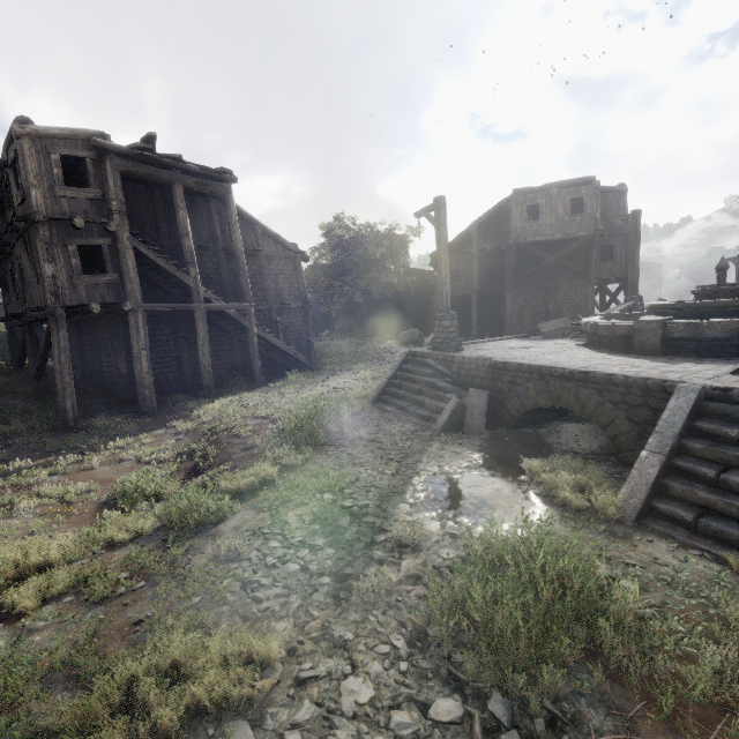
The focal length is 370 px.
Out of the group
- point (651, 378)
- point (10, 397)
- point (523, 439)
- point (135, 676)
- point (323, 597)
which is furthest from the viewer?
point (10, 397)

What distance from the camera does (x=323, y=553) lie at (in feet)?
15.4

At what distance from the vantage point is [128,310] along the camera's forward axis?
43.5 ft

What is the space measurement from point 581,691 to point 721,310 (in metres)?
9.55

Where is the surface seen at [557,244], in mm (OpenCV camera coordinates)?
(12251, -8180, 24125)

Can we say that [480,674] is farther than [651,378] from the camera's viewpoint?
No

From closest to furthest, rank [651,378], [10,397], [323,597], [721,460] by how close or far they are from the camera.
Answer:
1. [323,597]
2. [721,460]
3. [651,378]
4. [10,397]

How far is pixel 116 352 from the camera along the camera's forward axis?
14852mm

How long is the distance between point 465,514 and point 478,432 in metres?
3.60

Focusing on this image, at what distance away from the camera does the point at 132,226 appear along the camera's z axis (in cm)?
1528

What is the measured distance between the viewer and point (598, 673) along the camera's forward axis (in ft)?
9.43

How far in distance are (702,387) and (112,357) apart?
17.9m

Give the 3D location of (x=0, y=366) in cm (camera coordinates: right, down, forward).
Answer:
(-1736, -14, 1739)

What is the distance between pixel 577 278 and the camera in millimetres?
24047

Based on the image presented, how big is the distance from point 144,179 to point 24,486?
11.1 meters

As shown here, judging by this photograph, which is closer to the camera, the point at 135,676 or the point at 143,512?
the point at 135,676

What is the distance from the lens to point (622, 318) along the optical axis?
12.2m

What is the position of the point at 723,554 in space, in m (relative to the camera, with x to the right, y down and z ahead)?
(3.93, 2.06, 4.11)

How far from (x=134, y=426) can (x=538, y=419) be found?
40.5 ft

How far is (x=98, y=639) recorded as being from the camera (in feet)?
12.1

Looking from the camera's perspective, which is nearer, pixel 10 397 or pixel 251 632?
pixel 251 632

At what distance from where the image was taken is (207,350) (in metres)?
15.4

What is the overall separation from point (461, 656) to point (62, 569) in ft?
16.7
